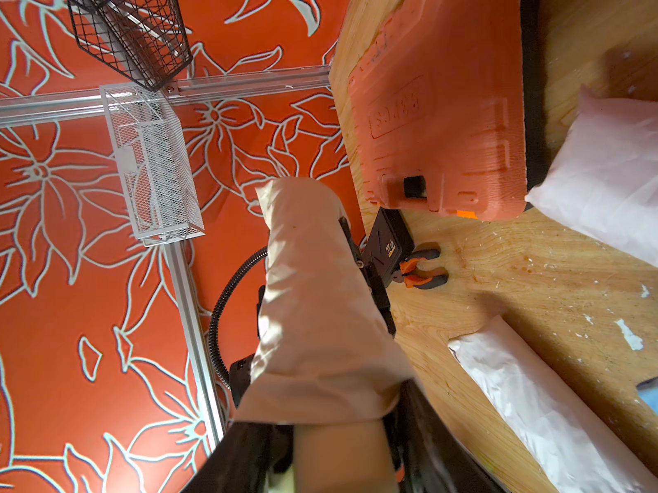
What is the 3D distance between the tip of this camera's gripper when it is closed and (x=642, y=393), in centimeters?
16.5

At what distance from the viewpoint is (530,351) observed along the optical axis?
25.2 centimetres

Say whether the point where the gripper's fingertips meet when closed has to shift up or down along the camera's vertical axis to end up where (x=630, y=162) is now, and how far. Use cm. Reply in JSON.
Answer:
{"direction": "up", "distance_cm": 8.6}

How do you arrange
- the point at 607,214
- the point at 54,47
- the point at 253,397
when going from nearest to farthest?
the point at 253,397 → the point at 607,214 → the point at 54,47

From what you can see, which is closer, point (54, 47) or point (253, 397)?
point (253, 397)

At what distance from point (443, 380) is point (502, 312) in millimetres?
211

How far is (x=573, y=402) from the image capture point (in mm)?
214

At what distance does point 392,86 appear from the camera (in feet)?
0.97

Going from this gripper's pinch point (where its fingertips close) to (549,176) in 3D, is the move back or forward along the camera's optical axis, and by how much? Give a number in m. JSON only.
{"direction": "forward", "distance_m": 0.068}

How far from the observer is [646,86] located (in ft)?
0.48

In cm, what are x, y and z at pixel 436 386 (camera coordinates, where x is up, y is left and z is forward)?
(-22.6, -18.7, 47.7)

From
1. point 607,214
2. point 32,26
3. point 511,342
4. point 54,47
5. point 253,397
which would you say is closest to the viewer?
point 253,397

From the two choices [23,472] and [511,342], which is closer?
[511,342]

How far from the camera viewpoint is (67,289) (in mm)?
578

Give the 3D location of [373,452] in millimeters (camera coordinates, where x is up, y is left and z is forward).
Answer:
(-52, -12, 75)

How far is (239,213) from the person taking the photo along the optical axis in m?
0.65

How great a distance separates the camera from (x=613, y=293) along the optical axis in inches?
7.36

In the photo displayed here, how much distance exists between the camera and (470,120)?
20.9 cm

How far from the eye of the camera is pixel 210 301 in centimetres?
62.8

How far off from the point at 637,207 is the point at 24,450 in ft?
3.04

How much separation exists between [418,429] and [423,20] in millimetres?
280

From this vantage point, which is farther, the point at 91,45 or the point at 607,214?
the point at 91,45

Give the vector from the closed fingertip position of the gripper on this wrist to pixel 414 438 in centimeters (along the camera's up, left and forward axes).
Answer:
(-0.2, -2.0, -1.8)

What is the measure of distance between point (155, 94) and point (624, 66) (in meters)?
0.65

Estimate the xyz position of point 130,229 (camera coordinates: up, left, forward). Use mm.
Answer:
(34, 423, 603)

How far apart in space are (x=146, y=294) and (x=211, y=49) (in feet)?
1.60

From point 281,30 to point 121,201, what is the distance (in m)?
0.47
